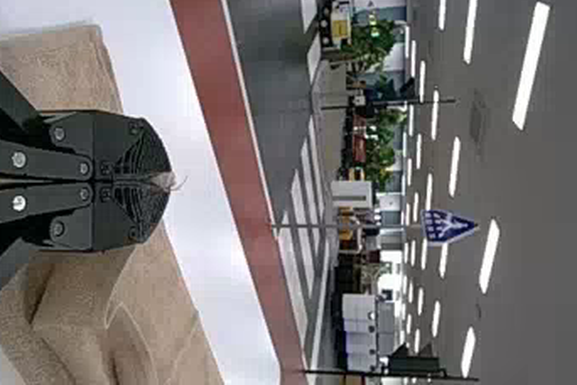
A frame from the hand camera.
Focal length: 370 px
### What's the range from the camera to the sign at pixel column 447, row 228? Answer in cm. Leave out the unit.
338.3

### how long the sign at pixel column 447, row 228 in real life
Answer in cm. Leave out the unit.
46.9

